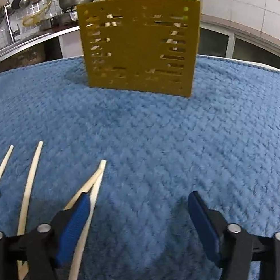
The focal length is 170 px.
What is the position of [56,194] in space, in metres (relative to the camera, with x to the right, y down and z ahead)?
(-0.072, 0.046, 0.133)

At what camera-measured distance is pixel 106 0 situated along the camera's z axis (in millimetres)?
154

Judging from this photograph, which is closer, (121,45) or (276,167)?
(276,167)

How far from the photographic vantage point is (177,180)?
5.50 inches

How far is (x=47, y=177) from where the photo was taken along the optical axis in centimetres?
14.4

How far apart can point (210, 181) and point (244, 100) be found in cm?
16.0

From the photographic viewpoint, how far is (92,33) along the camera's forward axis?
191mm

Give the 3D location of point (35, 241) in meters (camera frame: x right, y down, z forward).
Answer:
(-0.047, 0.045, 0.058)

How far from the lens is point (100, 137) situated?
17.8 centimetres

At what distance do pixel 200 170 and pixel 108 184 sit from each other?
0.080 metres

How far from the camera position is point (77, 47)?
0.894 meters

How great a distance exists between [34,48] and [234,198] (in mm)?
1084

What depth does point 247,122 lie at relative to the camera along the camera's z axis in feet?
0.623

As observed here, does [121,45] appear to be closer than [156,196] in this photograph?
No

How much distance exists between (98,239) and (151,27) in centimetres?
21.5

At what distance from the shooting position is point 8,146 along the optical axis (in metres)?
0.173

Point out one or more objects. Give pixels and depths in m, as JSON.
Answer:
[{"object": "yellow caddy", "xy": [140, 45], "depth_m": 0.192}]

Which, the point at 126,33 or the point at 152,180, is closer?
the point at 152,180
